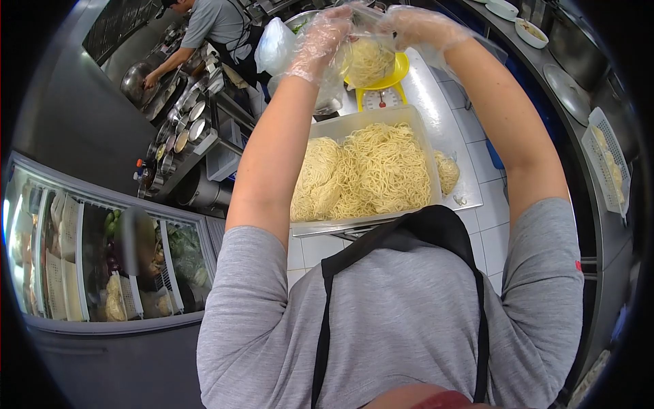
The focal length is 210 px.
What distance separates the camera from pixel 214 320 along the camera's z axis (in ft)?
0.462

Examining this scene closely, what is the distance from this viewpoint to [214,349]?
0.123m

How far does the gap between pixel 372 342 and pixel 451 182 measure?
38.9 centimetres

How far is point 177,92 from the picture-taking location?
40.09 inches

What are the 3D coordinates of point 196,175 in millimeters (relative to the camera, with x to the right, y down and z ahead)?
(-826, -201, 1137)

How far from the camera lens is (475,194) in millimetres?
411

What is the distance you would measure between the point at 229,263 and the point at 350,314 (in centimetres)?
12.1

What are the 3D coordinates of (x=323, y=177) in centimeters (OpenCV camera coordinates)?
(-0.8, -6.7, 46.1)

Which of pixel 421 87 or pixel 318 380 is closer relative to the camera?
pixel 318 380

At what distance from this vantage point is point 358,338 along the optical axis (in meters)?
0.150

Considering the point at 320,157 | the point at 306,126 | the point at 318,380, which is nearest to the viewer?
the point at 318,380

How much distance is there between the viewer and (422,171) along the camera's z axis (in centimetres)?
40.8

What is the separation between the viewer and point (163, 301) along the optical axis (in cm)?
74.1

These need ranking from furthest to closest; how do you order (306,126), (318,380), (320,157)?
(320,157) > (306,126) > (318,380)

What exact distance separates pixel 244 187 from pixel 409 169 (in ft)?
1.059

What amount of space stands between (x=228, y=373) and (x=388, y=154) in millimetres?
428

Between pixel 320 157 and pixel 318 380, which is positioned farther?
pixel 320 157

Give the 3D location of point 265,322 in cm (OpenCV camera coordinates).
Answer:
(-5.3, 9.9, 15.6)

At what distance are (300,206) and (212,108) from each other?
0.809 metres

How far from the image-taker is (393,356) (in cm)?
12.9

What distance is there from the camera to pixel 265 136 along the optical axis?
21.7cm

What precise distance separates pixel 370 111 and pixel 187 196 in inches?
49.51
